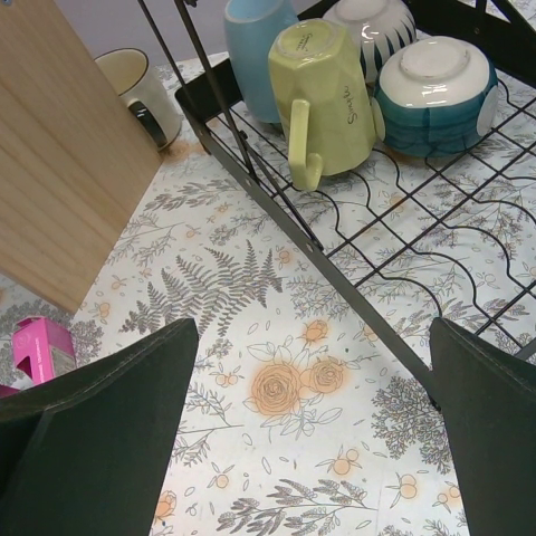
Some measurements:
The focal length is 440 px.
Question: Of two statements, 'the bowl seen at <434, 101> is left of the centre' and 'the bowl seen at <434, 101> is right of the centre', which is true, the first or the second?
[a] the second [b] the first
Answer: a

Question: A vertical partition drawn in the image halfway between the cream mug seen at <125, 67> and the yellow-green mug seen at <313, 60> splits the picture in two. Which part holds the yellow-green mug seen at <313, 60>: right or left?
[a] left [b] right
Answer: b

